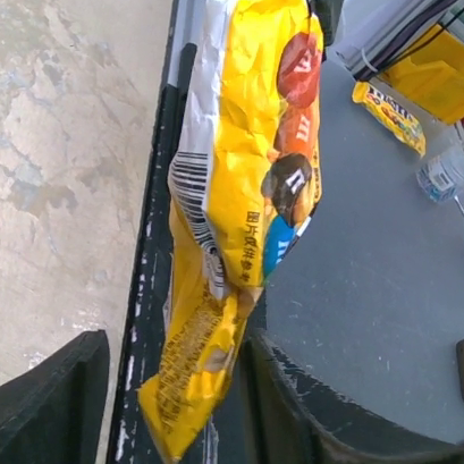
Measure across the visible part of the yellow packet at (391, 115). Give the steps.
Actual size ≈ 13.7 cm
Edges: (356, 85), (426, 145)
Size in pixels = sqrt((426 - 356)^2 + (145 - 85)^2) = 92 px
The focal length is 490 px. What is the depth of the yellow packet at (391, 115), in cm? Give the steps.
Distance = focal length * actual size / size in pixels = 490 * 13.7 / 92 = 73.0 cm
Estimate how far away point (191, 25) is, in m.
0.544
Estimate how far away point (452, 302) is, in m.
0.573
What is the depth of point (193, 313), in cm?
10.1
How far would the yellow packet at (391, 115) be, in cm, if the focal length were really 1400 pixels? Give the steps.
Distance = focal length * actual size / size in pixels = 1400 * 13.7 / 92 = 208.5 cm
